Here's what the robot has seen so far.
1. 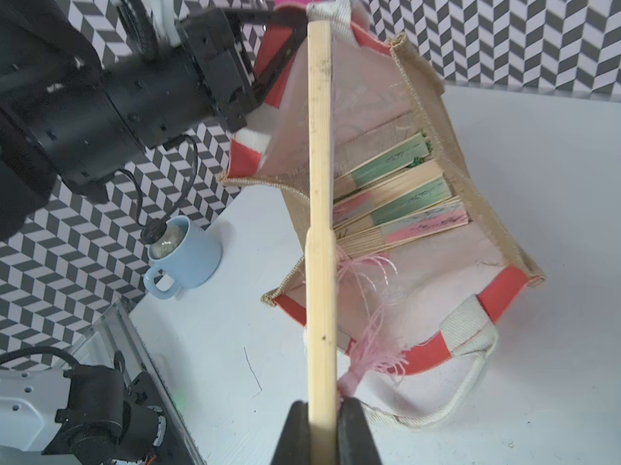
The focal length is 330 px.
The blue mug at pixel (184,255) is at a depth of 22 in.
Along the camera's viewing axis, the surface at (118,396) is 16 in out.
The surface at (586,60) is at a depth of 18 in.
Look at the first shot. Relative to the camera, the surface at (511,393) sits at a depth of 14 in.
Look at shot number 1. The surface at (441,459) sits 13 in from the camera.
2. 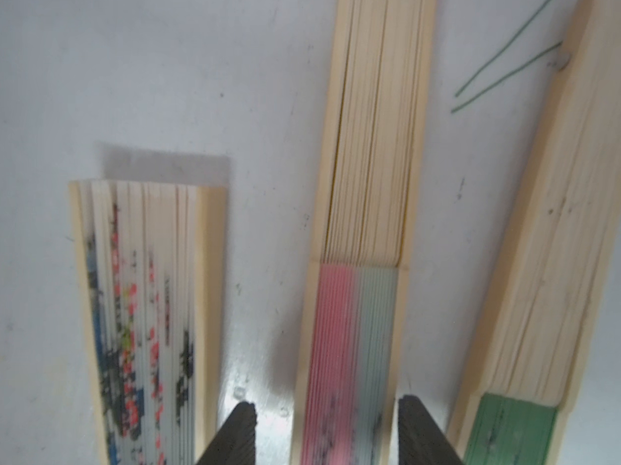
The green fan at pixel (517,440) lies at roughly 4 in from the camera.
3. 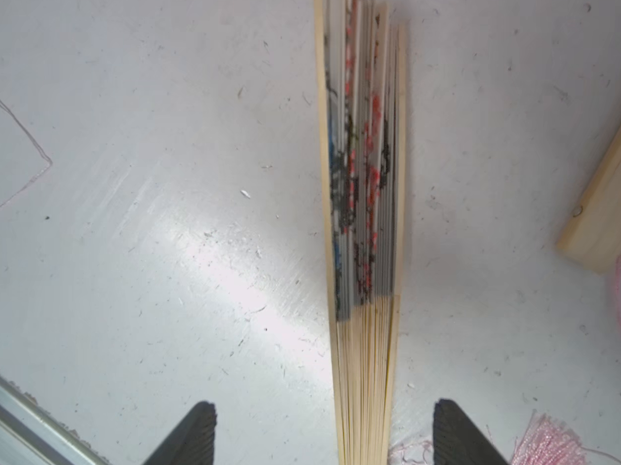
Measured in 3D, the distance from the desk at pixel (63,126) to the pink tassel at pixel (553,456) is 11 in.
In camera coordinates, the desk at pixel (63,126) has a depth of 6 in.
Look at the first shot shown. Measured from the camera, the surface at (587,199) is 17 in away.
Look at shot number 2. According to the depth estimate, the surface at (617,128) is 4 in from the camera.
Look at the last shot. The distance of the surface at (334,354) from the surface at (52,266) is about 6 in.
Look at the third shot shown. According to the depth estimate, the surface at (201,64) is 6 in from the camera.
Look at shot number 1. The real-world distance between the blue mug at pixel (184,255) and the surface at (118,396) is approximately 9 in.
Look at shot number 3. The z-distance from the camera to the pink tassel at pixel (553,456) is 7 in.
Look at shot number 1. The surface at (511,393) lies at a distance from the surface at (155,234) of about 21 in.
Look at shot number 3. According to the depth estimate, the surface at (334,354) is 6 in from the camera.
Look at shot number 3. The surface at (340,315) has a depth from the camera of 6 in.
